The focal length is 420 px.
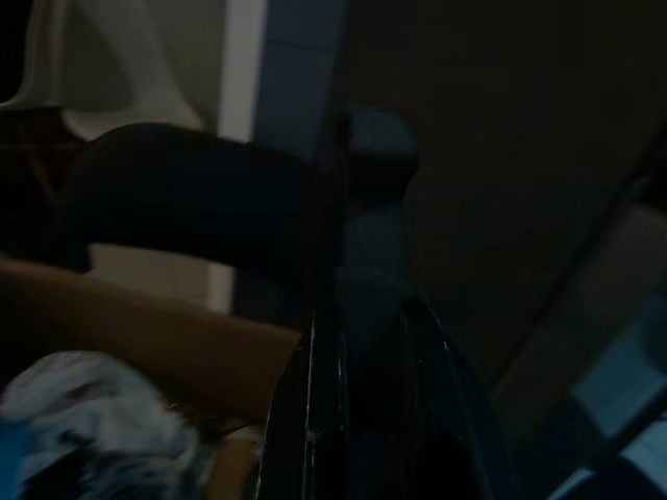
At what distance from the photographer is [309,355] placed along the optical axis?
0.250 feet

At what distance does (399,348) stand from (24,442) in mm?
454

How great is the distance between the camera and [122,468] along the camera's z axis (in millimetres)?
396

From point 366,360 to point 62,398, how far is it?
1.577 feet

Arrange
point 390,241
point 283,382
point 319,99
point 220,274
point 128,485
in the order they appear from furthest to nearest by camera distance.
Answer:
point 220,274, point 319,99, point 128,485, point 390,241, point 283,382

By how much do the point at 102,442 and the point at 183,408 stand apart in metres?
0.15

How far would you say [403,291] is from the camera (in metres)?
0.10

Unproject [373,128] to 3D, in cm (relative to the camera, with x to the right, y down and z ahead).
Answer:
(1.1, -3.3, 12.0)

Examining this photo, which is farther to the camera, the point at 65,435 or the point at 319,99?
the point at 319,99

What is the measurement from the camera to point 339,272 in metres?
0.09

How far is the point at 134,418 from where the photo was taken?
45.0 centimetres

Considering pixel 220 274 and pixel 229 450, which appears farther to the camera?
pixel 220 274

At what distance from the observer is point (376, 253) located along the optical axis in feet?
0.34

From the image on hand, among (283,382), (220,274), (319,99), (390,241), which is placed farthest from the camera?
(220,274)

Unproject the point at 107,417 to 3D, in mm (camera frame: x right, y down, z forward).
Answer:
(-238, 181, 441)

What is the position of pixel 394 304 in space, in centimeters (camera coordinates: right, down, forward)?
(1.3, 1.3, 9.2)

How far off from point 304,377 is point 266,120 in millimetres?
649

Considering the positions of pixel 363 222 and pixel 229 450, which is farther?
pixel 229 450

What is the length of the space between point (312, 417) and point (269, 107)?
653 mm

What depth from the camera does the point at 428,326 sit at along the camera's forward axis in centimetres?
8.2

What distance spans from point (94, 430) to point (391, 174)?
449 millimetres

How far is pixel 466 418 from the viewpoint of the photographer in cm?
6.6

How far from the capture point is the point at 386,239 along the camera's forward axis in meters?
0.11
